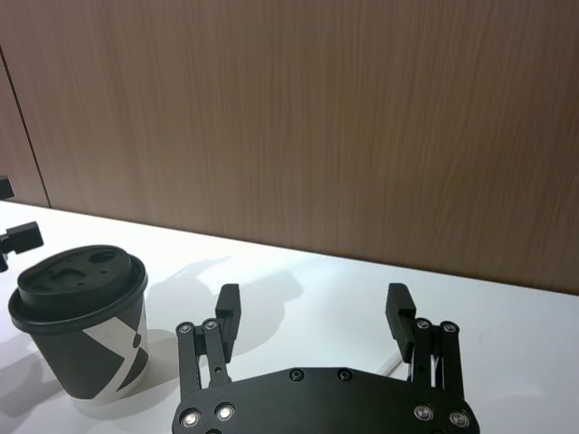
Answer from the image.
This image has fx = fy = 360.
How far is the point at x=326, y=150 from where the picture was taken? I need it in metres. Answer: 0.417 m
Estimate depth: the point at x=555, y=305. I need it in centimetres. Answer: 37.6 cm
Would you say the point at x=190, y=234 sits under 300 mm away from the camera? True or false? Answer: False
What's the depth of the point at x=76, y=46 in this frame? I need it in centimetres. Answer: 47.0 cm
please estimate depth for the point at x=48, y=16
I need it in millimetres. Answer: 464 mm
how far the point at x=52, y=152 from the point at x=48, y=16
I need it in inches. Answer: 8.0 in
